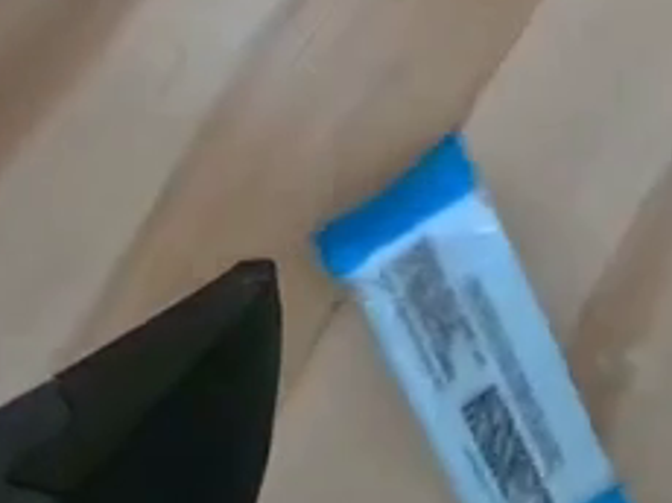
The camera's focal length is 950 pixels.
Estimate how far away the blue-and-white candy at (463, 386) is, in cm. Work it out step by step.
True size ≈ 3.1 cm
Opposite edges: (413, 412), (556, 340)
Apparent size = √((556 - 413)² + (412 - 340)²) = 160 px
Depth = focal length × true size / apparent size = 950 × 3.1 / 160 = 18.4 cm
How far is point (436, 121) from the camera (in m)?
0.186
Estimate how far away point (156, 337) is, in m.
0.084
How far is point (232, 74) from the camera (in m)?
0.172
